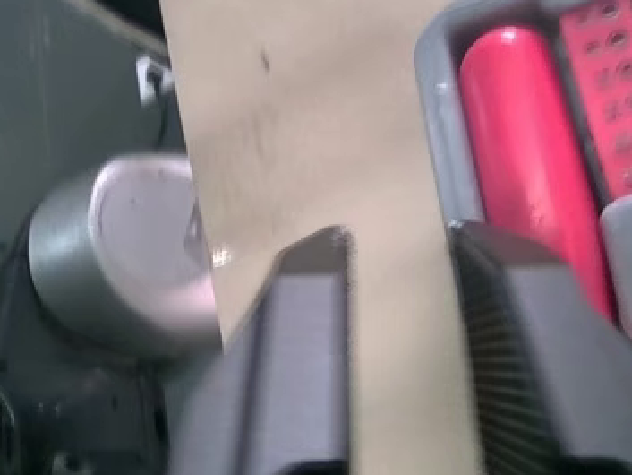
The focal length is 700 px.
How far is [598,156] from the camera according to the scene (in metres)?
0.141

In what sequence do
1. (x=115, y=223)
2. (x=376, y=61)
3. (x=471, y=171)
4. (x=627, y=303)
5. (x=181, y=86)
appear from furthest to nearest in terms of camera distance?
1. (x=115, y=223)
2. (x=181, y=86)
3. (x=376, y=61)
4. (x=471, y=171)
5. (x=627, y=303)

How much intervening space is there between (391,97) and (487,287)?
0.116 m

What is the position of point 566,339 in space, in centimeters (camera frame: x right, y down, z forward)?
(2.4, 1.0, 6.8)

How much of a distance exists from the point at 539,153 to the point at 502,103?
0.047 feet

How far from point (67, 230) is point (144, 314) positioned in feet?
0.189

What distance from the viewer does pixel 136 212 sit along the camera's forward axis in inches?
13.58

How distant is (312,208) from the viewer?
0.190 metres

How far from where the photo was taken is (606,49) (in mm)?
147

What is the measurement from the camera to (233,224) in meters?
0.202

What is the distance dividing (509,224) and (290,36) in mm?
99

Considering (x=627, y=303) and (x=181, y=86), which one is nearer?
(x=627, y=303)

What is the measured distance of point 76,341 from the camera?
353 millimetres

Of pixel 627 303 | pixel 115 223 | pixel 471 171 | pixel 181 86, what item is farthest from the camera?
pixel 115 223

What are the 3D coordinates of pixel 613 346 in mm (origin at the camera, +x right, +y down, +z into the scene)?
(28, 10, 67)

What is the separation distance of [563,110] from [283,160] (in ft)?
0.263

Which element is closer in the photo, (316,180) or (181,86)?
(316,180)

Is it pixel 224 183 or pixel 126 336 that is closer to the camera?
pixel 224 183

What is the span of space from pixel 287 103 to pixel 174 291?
16.0 centimetres

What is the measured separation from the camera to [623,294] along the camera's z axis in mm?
131

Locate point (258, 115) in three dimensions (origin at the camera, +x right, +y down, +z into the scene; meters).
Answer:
(-0.016, -0.036, 0.207)

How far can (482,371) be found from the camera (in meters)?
0.083

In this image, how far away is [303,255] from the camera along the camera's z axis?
0.082m
